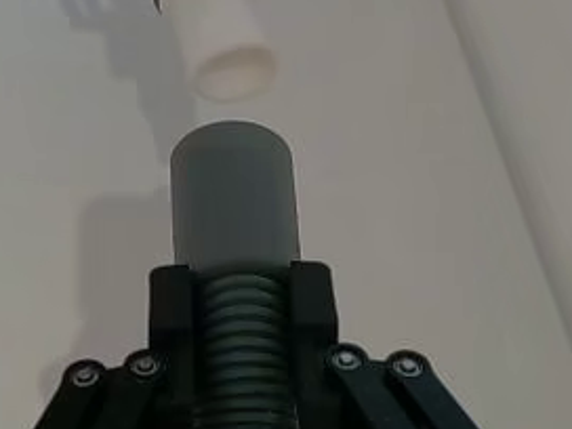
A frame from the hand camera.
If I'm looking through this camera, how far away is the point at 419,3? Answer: about 44.0 cm
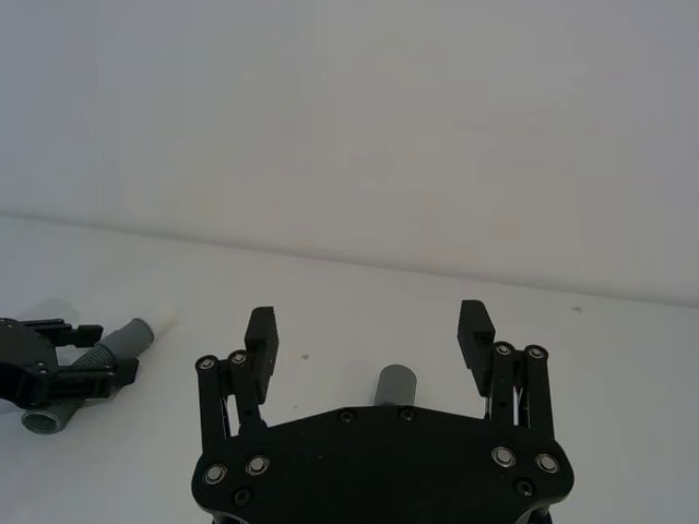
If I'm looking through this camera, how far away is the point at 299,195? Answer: about 42.7 cm
